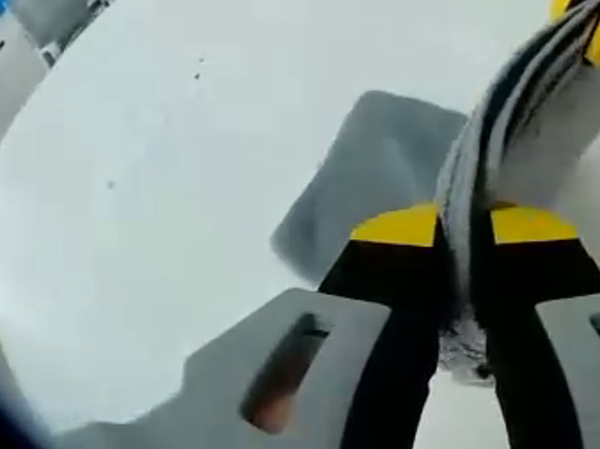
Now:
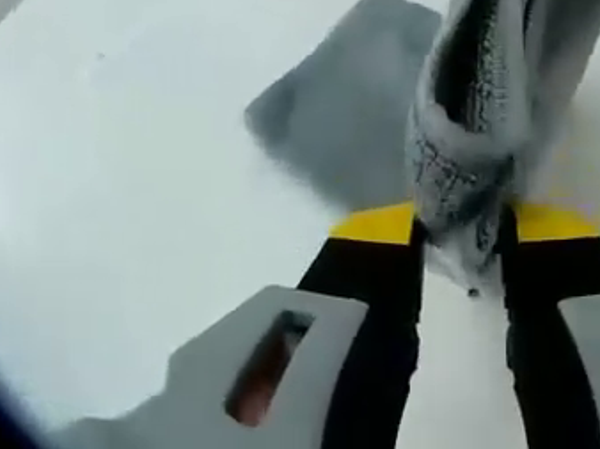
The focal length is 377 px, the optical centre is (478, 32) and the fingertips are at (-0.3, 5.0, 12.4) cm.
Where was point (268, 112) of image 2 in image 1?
[294, 235]
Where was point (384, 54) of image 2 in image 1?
[390, 157]
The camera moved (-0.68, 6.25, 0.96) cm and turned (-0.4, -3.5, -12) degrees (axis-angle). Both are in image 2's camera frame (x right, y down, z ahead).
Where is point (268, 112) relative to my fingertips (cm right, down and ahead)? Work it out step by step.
Match in image 1: (294, 235)
Lens distortion: too large to triangulate
Depth ~ 25.6 cm
Right of the camera ~ -16.3 cm
Down from the camera ~ 6.2 cm
From the fingertips = (right, down, depth) - fingertips = (-16.3, 6.2, 25.6) - (-0.3, 5.0, 12.4) = (-16.0, 1.2, 13.2) cm
Between the fingers? no
